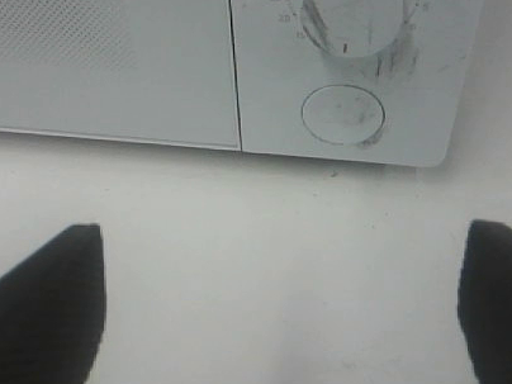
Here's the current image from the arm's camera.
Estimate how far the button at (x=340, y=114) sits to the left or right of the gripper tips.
I'd say 0.028 meters right.
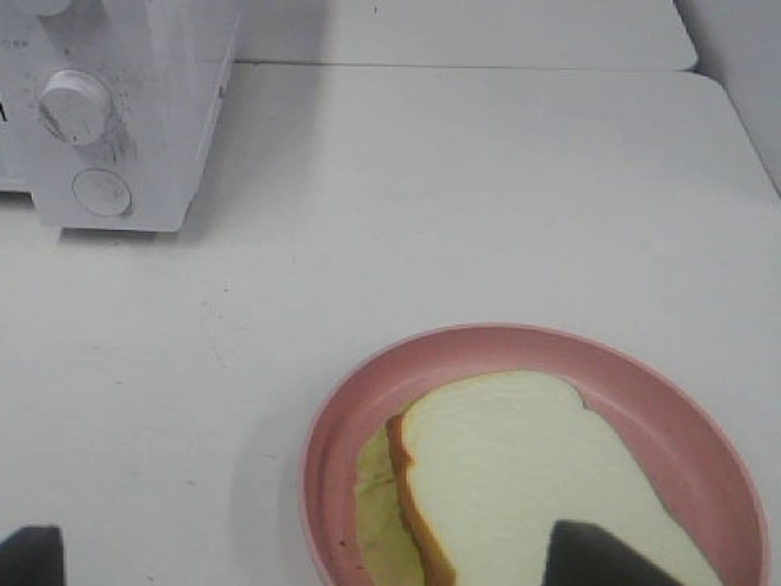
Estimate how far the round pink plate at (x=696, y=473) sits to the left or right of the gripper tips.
I'd say 0.198 meters right.
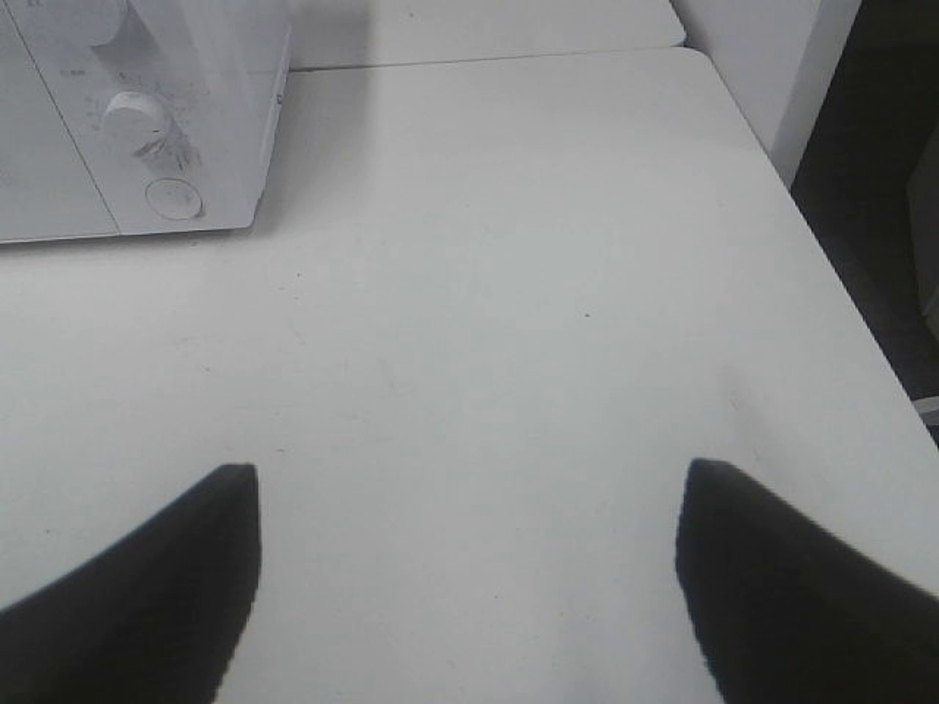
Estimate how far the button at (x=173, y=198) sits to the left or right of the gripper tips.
I'd say 0.191 meters left.
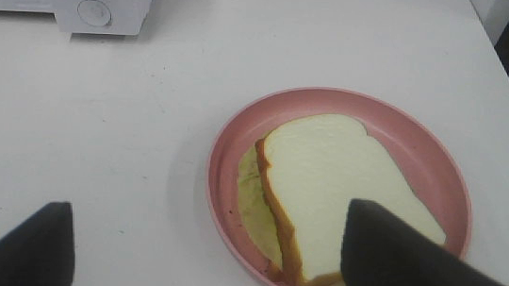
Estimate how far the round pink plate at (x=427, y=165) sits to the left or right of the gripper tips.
I'd say 0.197 meters right.
